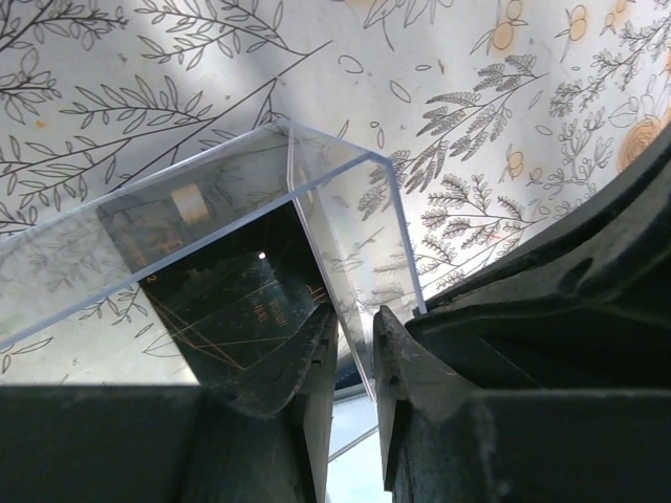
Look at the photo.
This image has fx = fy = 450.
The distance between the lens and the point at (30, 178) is 13.6 cm.
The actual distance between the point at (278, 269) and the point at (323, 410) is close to 6.5 cm.
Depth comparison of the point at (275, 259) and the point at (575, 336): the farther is the point at (275, 259).
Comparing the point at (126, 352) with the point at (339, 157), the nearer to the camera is the point at (339, 157).
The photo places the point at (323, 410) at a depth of 10.8 cm.
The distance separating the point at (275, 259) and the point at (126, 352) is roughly 6.8 cm.
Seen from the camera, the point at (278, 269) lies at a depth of 16.3 cm.
